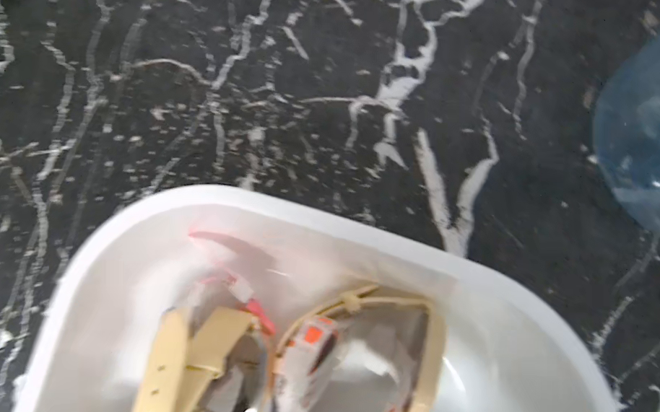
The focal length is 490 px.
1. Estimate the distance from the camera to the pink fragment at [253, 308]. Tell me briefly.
Its depth is about 18.4 cm.
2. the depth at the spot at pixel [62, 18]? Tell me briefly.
Estimated at 21.2 cm.
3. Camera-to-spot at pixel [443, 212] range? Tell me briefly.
22.9 cm.
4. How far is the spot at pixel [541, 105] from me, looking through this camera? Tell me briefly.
The spot at pixel [541, 105] sits about 24.3 cm away.
